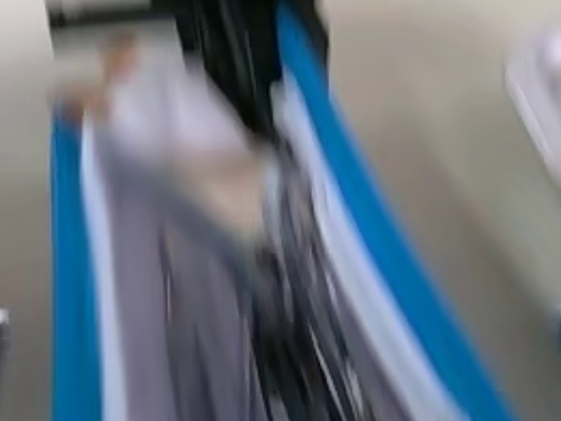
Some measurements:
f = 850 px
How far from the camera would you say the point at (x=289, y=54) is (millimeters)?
220 mm
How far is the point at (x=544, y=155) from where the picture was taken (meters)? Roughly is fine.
0.28 m
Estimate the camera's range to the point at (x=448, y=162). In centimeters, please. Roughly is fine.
30 cm
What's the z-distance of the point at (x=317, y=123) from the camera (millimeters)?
187 mm
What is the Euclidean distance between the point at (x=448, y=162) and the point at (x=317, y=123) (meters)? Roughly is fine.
0.13 m
